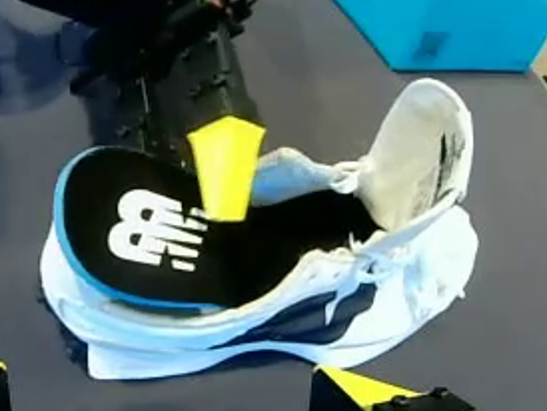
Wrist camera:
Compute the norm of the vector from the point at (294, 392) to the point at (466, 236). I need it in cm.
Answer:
16.1cm
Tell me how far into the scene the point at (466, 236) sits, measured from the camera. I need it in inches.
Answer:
11.2in
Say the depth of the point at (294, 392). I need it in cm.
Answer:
25.3cm
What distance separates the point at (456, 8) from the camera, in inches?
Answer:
15.5in
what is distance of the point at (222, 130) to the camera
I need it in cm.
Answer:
17.3cm
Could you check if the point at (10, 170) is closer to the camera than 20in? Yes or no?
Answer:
Yes
